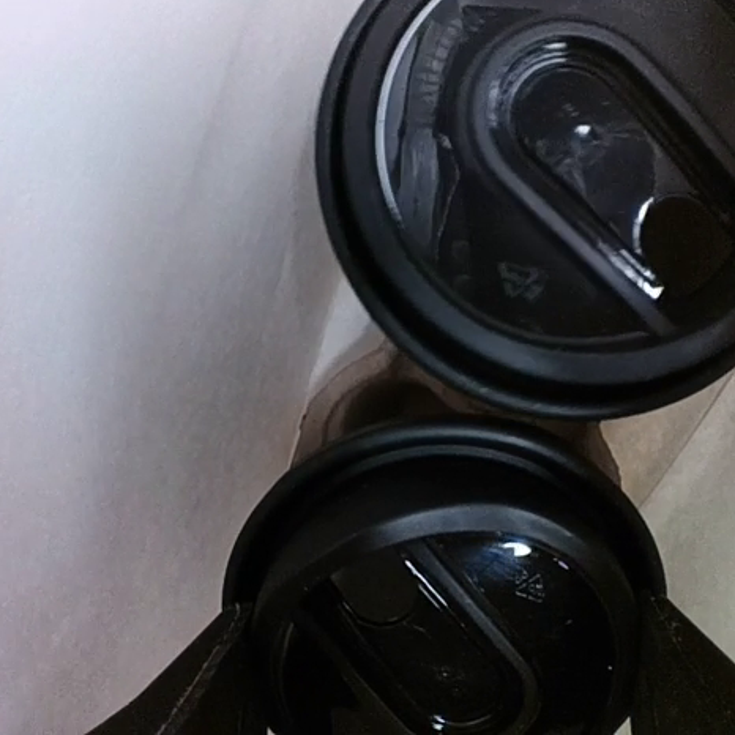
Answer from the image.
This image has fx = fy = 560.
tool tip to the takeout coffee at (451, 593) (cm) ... 2.0
